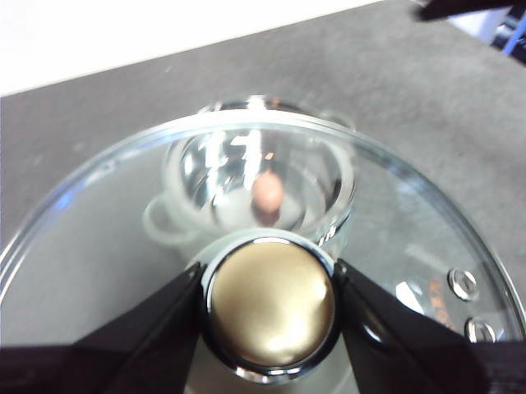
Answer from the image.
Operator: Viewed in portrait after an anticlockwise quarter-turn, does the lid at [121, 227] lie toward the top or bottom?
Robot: bottom
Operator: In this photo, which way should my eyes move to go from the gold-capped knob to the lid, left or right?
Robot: left
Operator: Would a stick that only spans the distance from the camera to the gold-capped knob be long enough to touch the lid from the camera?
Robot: no
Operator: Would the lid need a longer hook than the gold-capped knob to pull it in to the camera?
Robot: yes
